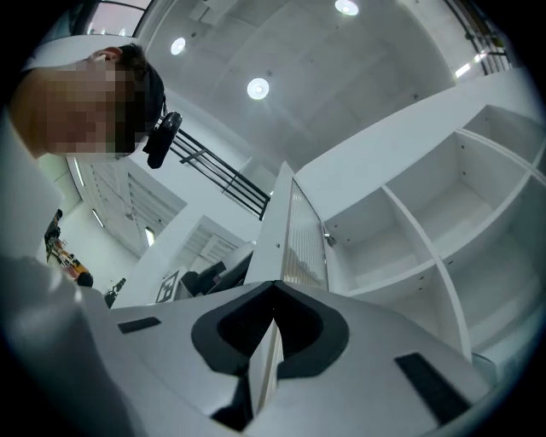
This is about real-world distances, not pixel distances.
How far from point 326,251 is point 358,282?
267mm

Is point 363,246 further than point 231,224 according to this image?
No

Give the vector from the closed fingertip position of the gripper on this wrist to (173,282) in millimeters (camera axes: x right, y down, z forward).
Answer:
(-134, 37, 38)

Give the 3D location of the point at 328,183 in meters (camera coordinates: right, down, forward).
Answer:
(0.551, -0.355, 1.216)

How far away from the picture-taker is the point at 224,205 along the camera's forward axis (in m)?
1.581

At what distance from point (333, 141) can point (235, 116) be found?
329.3cm

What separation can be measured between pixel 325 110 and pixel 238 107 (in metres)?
2.693

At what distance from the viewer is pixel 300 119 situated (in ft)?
11.150

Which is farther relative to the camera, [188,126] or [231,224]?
[188,126]

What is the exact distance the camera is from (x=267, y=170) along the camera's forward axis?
379.7 centimetres

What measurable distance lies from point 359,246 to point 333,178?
2.718 ft

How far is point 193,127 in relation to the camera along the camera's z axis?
256.1 centimetres

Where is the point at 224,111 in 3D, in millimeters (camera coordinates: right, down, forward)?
(-1541, -3408, 3270)

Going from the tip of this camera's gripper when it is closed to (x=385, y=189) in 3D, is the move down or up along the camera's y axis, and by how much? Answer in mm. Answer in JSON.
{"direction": "up", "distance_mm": 156}

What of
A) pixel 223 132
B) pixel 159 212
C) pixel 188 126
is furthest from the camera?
pixel 223 132

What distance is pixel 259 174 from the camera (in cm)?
390.2

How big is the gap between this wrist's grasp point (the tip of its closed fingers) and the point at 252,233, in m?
1.558

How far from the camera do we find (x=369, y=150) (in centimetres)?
93.4

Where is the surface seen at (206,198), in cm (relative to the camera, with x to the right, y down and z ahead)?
(-81.2, -24.1, 144.7)

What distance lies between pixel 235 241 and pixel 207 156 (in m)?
1.696

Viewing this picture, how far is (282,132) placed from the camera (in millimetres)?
3745

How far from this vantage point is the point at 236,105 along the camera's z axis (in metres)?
3.156

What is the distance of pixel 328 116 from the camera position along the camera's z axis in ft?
10.635

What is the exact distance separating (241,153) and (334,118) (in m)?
3.150

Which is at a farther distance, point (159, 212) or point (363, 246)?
point (159, 212)

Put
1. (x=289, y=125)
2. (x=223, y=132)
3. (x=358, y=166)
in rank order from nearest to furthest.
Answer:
(x=358, y=166) < (x=223, y=132) < (x=289, y=125)

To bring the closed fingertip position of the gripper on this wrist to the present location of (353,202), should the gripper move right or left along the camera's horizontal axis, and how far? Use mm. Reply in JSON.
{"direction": "right", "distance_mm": 321}
